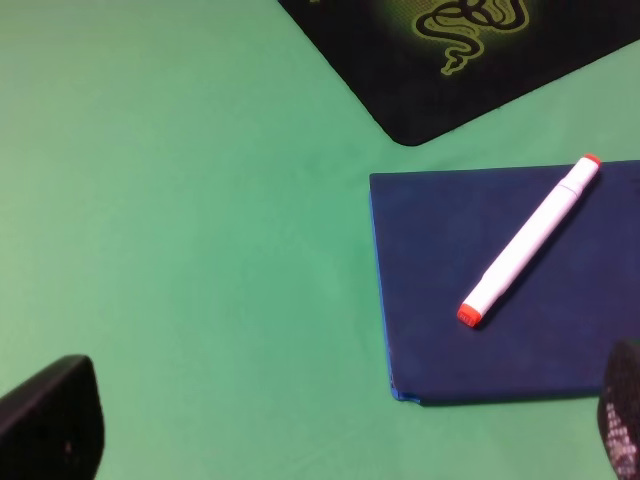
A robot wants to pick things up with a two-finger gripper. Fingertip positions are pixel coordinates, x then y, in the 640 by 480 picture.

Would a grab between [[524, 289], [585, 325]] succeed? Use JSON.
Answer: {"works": false, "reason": "misses"}

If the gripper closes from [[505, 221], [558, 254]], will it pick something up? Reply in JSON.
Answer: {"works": true}

